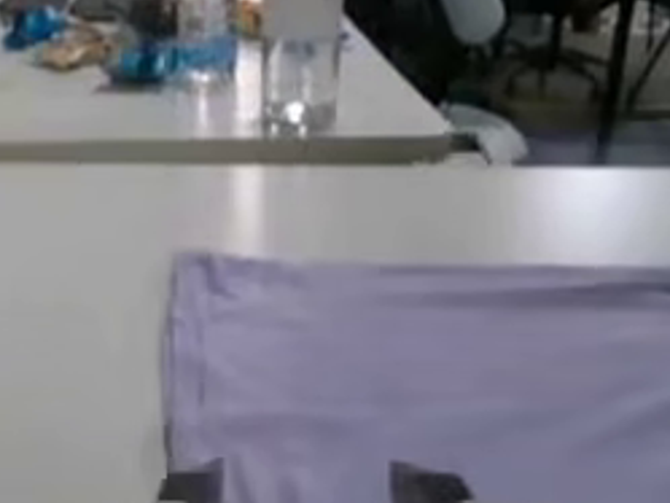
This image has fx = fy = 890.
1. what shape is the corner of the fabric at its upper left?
It's roughly a square corner, close to a right angle.
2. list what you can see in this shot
There's a pale purple cloth on a white table, dark gripper tips at the bottom edge, and a second table behind with a clear container and some blue and tan items, plus chairs in the background.
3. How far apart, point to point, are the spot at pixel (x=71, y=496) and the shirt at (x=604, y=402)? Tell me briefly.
About 23.1 cm, straight-line.
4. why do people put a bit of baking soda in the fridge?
It helps absorb odors so the fridge smells fresher.
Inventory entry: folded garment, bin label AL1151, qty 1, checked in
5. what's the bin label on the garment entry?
The bin label is AL1151.
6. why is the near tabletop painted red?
It isn't red, the near tabletop is white.
